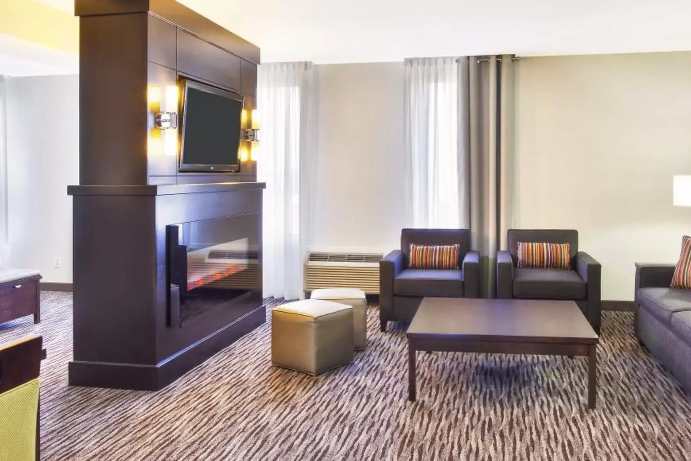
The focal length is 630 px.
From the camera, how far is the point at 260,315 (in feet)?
19.2

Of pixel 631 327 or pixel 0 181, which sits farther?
pixel 0 181

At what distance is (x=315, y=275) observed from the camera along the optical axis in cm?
681

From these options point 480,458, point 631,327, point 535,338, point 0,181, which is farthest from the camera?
point 0,181

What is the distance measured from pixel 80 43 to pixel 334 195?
3323 millimetres

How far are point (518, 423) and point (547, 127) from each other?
12.5ft

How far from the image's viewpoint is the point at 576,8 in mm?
4534

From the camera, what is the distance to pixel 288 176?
22.6 ft

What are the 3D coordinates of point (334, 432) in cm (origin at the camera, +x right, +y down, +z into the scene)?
(-5, 107, 337)

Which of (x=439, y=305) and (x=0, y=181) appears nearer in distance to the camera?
(x=439, y=305)

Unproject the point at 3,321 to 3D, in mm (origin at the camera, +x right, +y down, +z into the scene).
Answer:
(-3003, 807, 5853)

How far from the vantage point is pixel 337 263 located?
6781 mm

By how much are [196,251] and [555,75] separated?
4.03 metres

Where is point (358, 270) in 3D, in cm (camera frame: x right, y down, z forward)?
(15, 42, 671)

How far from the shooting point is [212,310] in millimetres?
4958

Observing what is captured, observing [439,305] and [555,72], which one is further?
[555,72]

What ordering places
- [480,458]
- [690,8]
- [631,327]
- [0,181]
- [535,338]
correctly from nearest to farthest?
[480,458]
[535,338]
[690,8]
[631,327]
[0,181]

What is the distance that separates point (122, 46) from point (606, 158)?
4.60m

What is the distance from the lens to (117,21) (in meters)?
4.14

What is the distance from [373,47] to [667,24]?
2.55 meters

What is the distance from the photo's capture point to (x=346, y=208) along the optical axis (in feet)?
22.9

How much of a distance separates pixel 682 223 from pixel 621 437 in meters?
3.74

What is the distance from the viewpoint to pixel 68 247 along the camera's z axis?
25.2ft
